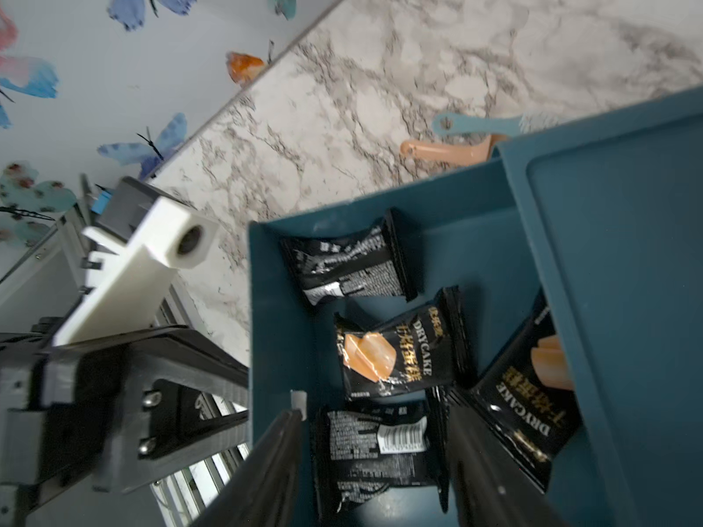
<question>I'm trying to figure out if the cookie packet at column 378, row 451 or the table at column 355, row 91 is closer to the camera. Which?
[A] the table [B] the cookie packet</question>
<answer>B</answer>
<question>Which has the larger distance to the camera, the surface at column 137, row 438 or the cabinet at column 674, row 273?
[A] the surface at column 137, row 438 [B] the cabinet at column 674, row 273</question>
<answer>A</answer>
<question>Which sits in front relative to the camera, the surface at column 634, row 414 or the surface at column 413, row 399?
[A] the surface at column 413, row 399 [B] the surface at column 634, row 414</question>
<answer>B</answer>
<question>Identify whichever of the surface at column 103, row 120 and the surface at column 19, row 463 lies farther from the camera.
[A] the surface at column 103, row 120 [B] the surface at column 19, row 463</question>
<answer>A</answer>
